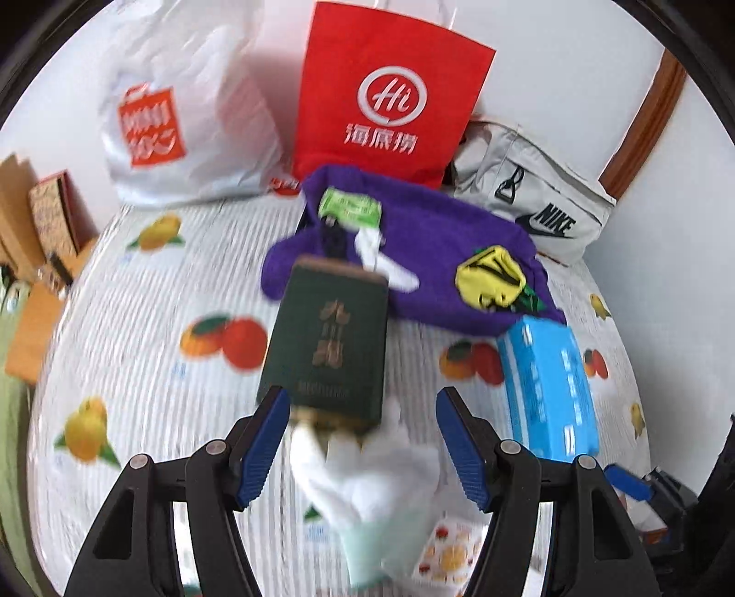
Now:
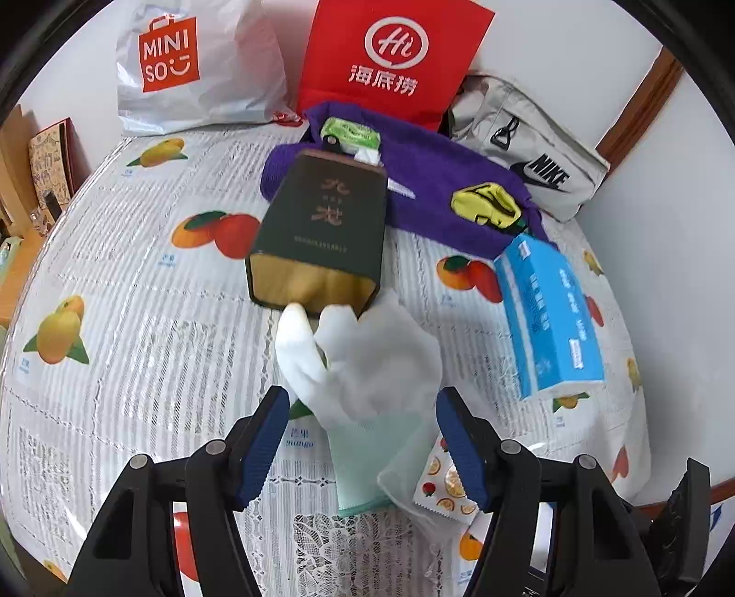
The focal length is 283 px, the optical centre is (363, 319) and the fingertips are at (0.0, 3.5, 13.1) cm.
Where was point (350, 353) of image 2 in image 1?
[356, 474]
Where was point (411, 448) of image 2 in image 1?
[411, 537]
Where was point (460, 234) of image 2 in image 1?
[464, 320]
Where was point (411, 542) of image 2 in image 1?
out of view
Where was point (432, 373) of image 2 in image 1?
[430, 480]
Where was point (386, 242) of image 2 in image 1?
[389, 342]
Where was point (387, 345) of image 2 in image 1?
[388, 467]
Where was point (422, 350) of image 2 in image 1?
[421, 465]
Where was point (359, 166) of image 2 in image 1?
[357, 277]
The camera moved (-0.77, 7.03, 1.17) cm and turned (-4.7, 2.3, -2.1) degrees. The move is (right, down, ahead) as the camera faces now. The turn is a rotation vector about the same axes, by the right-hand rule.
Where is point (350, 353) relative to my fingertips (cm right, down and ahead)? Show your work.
In image 1: (356, 474)
Lens distortion: too large to triangulate
Depth: about 16.9 cm
Right of the camera = (x - centre x) * depth / focal length = (350 - 363) * 16.9 / 283 = -0.8 cm
Down from the camera = (y - centre y) * depth / focal length = (353 - 319) * 16.9 / 283 = 2.0 cm
From the fingertips = (right, down, depth) - fingertips = (-0.8, 2.0, 16.9) - (0.0, 3.5, 13.1) = (-0.8, -1.5, 3.8) cm
Between the fingers? no
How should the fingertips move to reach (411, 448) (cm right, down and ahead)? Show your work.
In image 1: (411, 537)
Lens distortion: too large to triangulate
Depth: about 16.8 cm
Right of the camera: about 3.2 cm
Down from the camera: about 8.4 cm
From the fingertips = (right, down, depth) - fingertips = (3.2, 8.4, 16.8) - (0.0, 3.5, 13.1) = (3.2, 4.9, 3.7) cm
Between the fingers? no
